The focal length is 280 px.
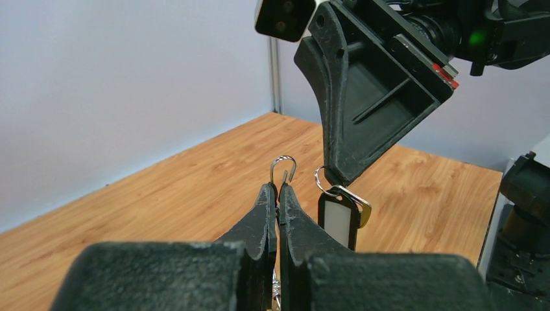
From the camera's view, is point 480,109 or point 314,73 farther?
point 480,109

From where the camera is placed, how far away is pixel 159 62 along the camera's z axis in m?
0.70

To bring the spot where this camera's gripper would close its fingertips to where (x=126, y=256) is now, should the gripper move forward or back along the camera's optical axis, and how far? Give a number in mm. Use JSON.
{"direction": "back", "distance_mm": 116}

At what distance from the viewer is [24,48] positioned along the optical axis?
19.89 inches

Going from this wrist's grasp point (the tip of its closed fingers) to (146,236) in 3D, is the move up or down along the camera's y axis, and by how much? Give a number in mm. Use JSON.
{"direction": "down", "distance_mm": 125}

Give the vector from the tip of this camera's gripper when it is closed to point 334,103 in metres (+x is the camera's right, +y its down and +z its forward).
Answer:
(0.033, -0.049, 0.013)

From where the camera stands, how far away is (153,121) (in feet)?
2.38

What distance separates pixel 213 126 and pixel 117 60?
32.4 centimetres

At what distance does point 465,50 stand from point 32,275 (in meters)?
0.66

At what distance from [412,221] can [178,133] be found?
24.74 inches

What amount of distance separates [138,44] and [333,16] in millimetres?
618

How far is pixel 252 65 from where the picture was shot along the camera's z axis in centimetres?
92.8

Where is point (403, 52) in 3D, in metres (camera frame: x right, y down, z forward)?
(0.075, -0.065, 0.170)

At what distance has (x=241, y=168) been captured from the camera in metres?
0.70

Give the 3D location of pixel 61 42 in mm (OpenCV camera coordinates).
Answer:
(-427, -226, 540)

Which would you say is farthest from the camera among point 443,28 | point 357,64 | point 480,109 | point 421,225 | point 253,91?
point 253,91

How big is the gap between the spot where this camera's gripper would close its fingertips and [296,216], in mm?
51

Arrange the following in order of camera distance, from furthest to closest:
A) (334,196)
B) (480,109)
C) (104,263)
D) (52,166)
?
(480,109)
(52,166)
(334,196)
(104,263)

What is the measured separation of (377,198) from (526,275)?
9.69 inches

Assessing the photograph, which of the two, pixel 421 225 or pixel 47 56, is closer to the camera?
pixel 421 225

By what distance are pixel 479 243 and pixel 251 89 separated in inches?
29.89

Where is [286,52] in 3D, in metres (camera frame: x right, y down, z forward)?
(0.023, -0.360, 0.954)

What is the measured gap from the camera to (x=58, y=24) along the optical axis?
1.737 feet

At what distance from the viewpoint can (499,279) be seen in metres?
0.39

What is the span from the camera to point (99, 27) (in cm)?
57.8

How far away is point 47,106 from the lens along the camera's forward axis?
0.55 metres

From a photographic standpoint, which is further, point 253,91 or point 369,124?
point 253,91
